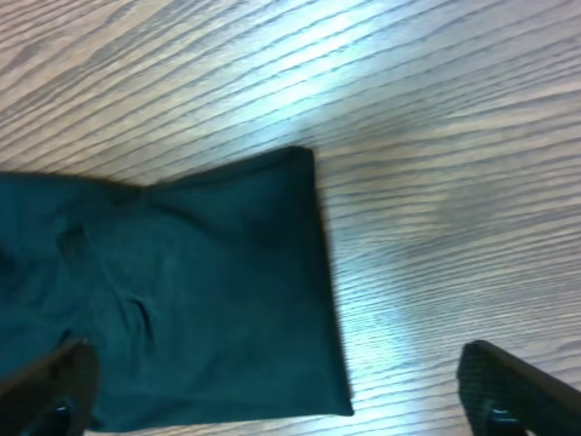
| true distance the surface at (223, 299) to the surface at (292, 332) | 2.2in |
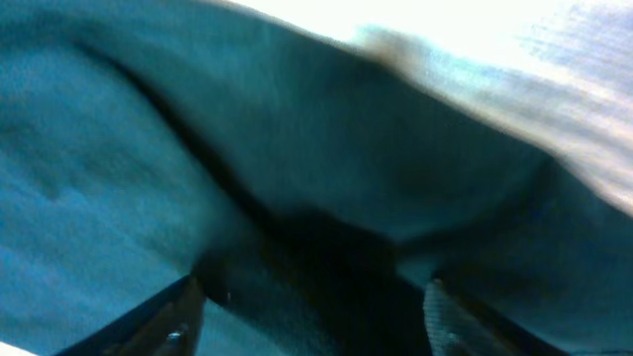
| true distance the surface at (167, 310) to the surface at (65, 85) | 3.7in |
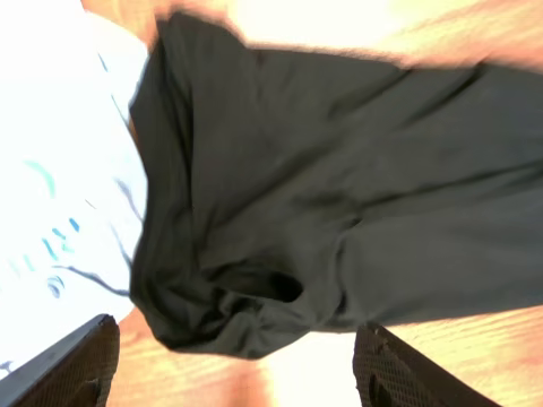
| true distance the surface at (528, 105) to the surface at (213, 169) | 11.5in |
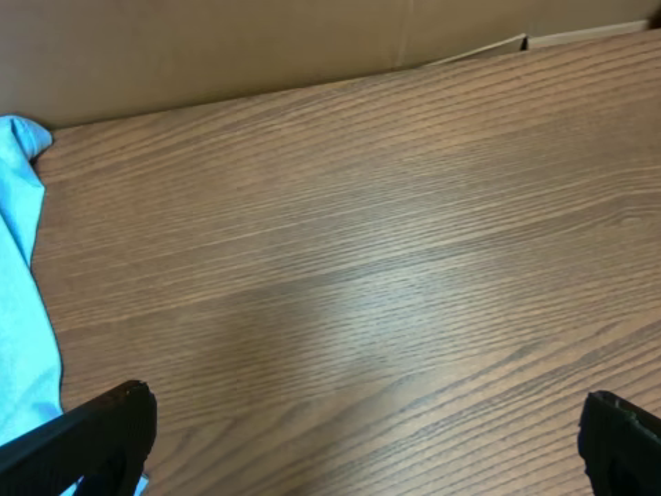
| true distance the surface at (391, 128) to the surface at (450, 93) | 2.6in |
